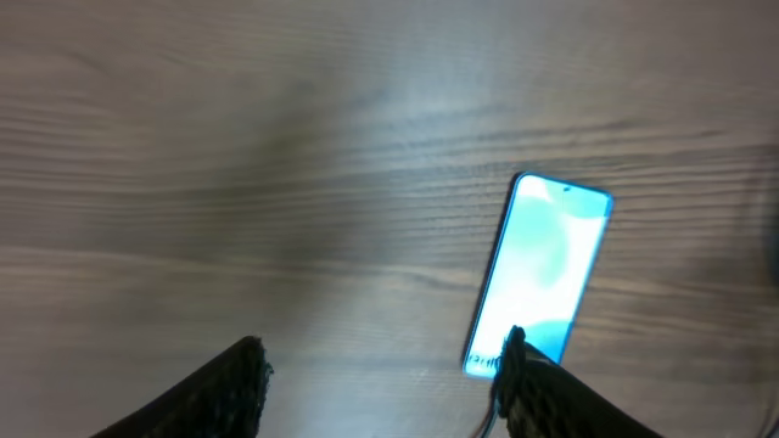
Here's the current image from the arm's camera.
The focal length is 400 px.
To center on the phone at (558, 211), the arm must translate right.
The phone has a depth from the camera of 0.281 m.
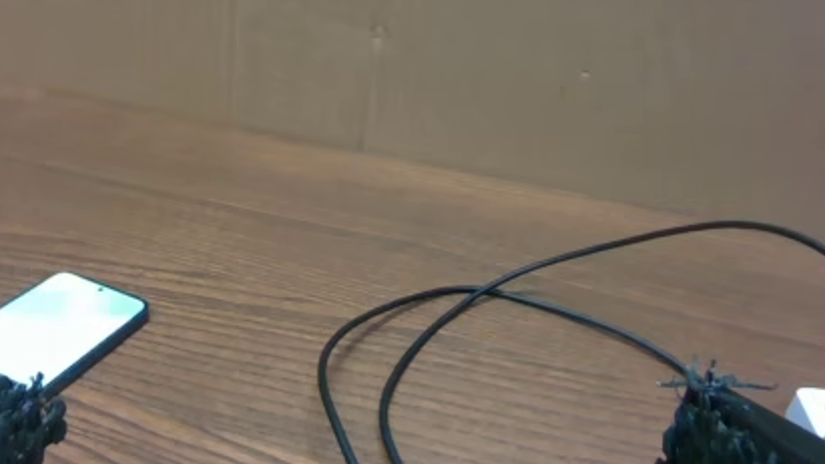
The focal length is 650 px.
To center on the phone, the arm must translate left.
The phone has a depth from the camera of 0.371 m.
